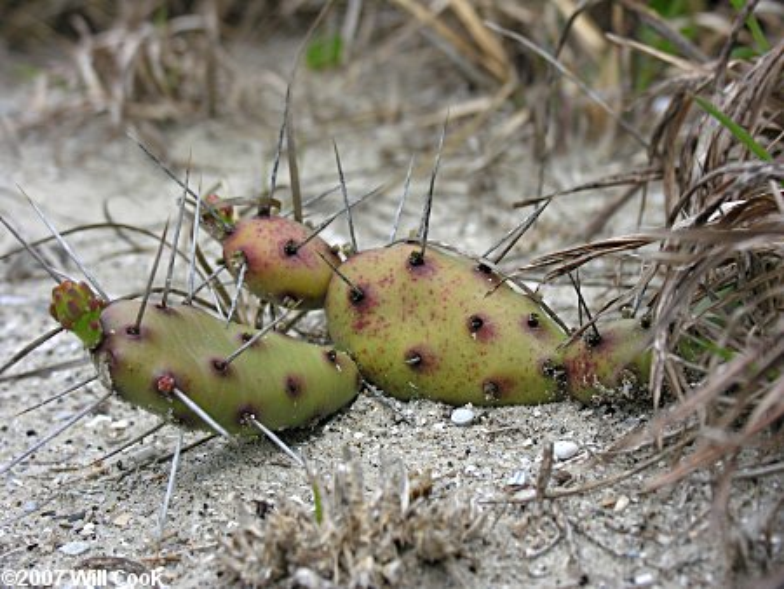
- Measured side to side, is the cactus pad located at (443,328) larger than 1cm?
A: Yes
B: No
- A
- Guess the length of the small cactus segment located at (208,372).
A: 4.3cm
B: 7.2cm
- A
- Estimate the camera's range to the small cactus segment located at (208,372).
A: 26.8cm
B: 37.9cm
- A
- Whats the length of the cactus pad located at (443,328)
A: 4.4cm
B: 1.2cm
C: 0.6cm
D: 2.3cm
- A
